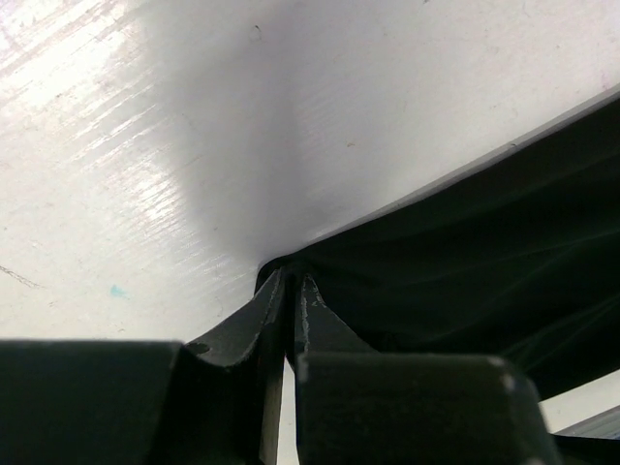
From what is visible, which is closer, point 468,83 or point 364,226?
point 468,83

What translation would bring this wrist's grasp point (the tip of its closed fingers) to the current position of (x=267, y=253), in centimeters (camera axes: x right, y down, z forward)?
(-1.0, -1.0, 0.0)

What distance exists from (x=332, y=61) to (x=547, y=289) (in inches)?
6.32

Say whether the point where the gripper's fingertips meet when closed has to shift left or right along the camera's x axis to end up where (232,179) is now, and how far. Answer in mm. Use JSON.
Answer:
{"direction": "left", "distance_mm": 20}

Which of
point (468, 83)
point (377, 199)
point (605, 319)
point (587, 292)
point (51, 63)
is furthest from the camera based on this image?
point (605, 319)

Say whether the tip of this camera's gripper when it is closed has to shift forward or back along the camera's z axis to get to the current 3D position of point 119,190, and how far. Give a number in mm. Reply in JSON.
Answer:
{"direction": "back", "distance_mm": 27}

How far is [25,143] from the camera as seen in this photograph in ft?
0.35

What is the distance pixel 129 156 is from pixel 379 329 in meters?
0.14

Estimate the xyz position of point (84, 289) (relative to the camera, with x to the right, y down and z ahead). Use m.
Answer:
(-0.084, 0.020, 0.142)

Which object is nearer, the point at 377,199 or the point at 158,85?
the point at 158,85

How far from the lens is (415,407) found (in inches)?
1.21

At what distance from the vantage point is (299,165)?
0.424 feet

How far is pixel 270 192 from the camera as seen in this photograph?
0.13 m

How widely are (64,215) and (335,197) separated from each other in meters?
0.09

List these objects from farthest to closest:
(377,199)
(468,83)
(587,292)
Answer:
(587,292) > (377,199) > (468,83)

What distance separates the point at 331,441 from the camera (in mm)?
29

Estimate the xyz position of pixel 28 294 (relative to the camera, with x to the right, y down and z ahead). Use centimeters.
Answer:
(-10.3, 2.2, 13.8)

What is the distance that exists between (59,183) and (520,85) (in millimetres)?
154

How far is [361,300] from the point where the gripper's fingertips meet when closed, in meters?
0.04

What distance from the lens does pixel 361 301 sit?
0.569 feet

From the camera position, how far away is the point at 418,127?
13.0 centimetres

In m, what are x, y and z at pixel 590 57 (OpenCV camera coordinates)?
(0.096, -0.060, 0.127)

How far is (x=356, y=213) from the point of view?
147 millimetres

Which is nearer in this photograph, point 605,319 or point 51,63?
point 51,63

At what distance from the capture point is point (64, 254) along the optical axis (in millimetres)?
131

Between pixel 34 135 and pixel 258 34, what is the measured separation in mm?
70

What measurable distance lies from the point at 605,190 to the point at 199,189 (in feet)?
0.53
